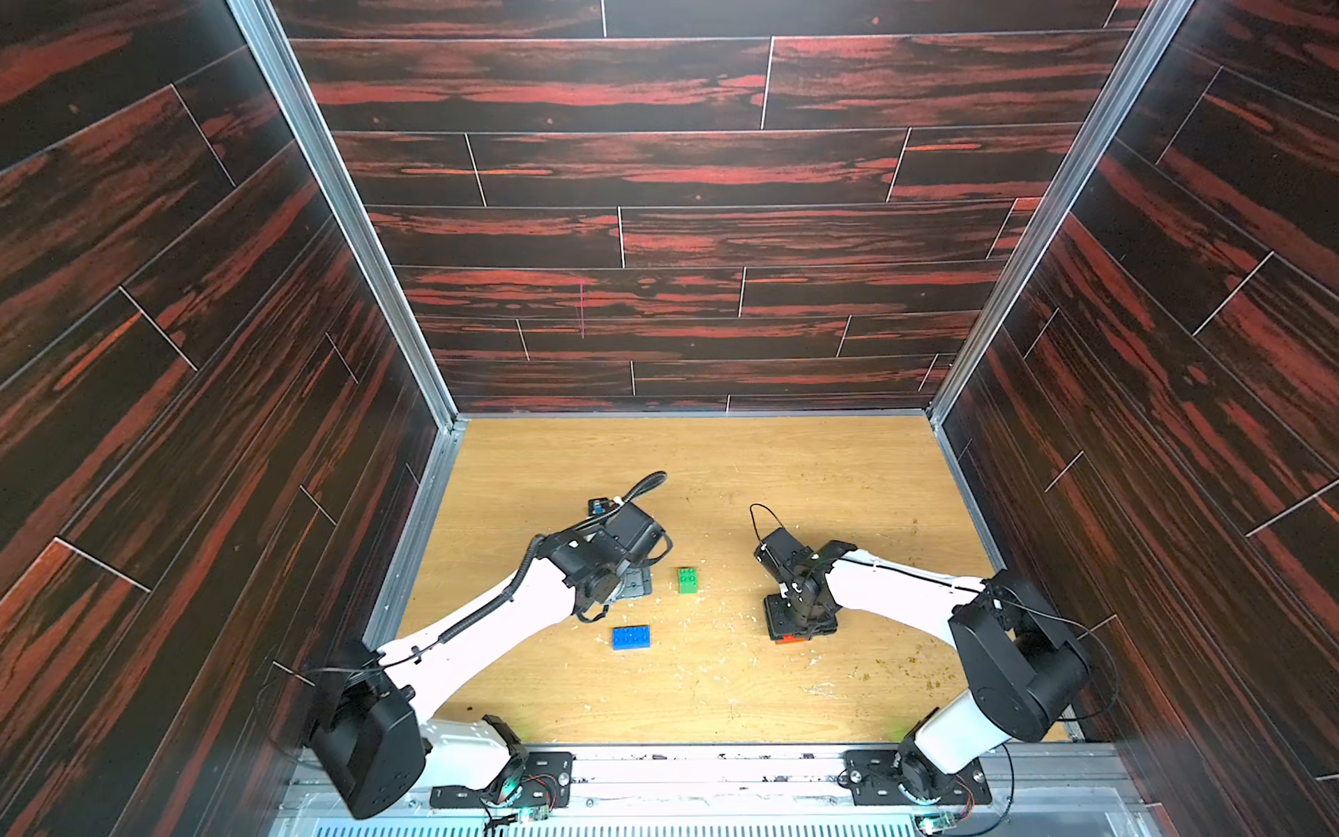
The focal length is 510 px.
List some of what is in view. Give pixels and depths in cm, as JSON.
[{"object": "blue 2x4 lego brick", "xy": [634, 637], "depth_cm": 86.9}]
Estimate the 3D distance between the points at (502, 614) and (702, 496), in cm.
64.0
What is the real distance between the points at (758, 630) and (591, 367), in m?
0.647
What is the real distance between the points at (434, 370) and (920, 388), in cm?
112.9
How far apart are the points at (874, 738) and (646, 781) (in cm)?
35.7
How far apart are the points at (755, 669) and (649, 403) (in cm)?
65.3
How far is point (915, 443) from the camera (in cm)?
117.5
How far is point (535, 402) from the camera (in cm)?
123.7
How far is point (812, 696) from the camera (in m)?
0.834
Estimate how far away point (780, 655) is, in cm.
86.9
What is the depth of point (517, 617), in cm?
49.2
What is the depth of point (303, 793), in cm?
74.1
